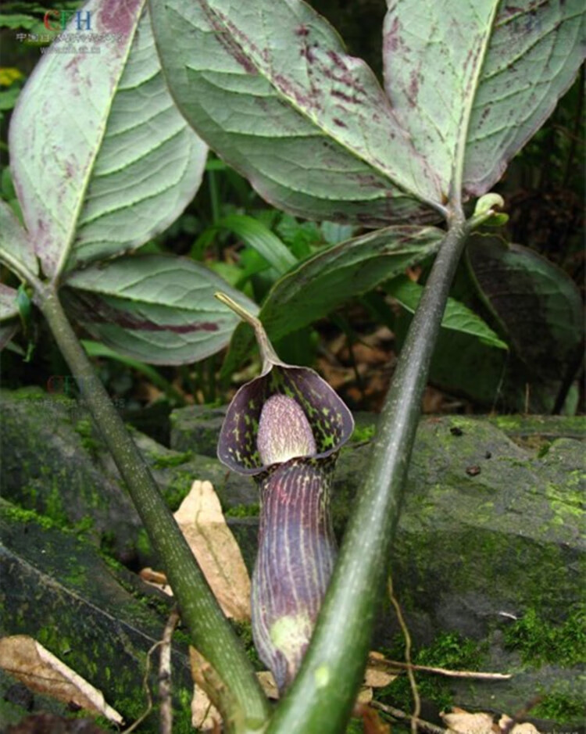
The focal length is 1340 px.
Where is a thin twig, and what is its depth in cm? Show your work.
Location: (437, 671)
Opposite edges: (369, 661), (511, 677)
Size in pixels = √((511 − 369)² + (677 − 661)²) = 143 px
Real size ≈ 4.9 cm
Distance from the camera = focal length × real size ÷ size in pixels = 1340 × 4.9 ÷ 143 = 45.9 cm
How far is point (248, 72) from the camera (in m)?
0.489
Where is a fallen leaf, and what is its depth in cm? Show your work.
Location: (216, 549)
Opposite edges: (192, 485), (244, 621)
Size in pixels = √((244 − 192)² + (621 − 485)²) = 146 px
Real size ≈ 5.5 cm
Distance from the camera = focal length × real size ÷ size in pixels = 1340 × 5.5 ÷ 146 = 50.5 cm
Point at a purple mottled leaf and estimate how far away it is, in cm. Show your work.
Location: (153, 308)
Opposite edges: (62, 294), (255, 311)
Size in pixels = √((255 − 62)² + (311 − 294)²) = 194 px
Real size ≈ 8.0 cm
Distance from the camera = focal length × real size ÷ size in pixels = 1340 × 8.0 ÷ 194 = 55.3 cm
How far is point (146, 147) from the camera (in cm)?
54.2
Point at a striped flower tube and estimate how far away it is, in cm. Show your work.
Location: (290, 498)
Opposite edges: (252, 316), (290, 682)
Size in pixels = √((290 − 252)² + (682 − 316)²) = 368 px
Real size ≈ 12.0 cm
Distance from the camera = focal length × real size ÷ size in pixels = 1340 × 12.0 ÷ 368 = 43.7 cm
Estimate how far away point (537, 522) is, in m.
0.470
